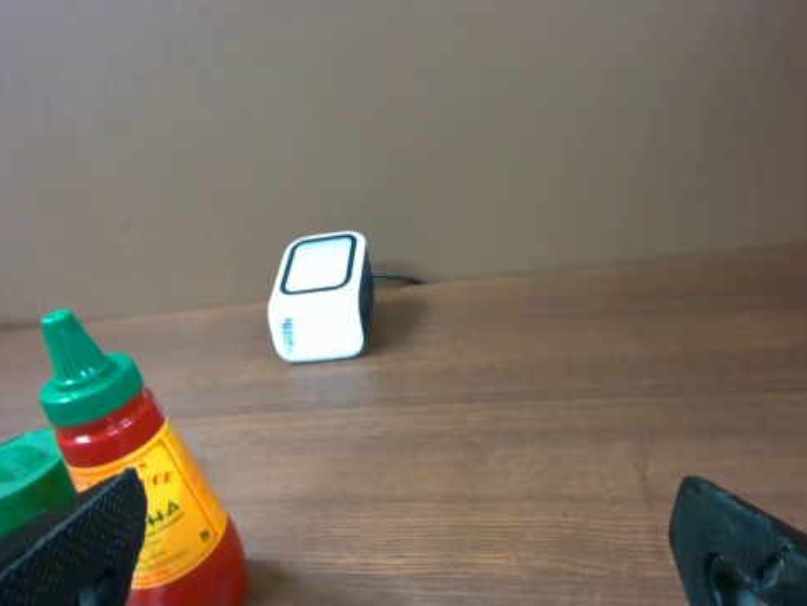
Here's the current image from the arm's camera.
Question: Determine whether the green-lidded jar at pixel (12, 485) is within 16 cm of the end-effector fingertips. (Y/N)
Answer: N.

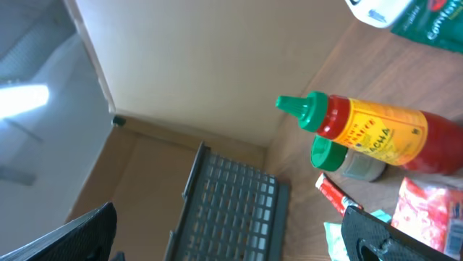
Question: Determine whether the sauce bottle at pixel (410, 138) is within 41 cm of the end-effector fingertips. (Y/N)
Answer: Y.

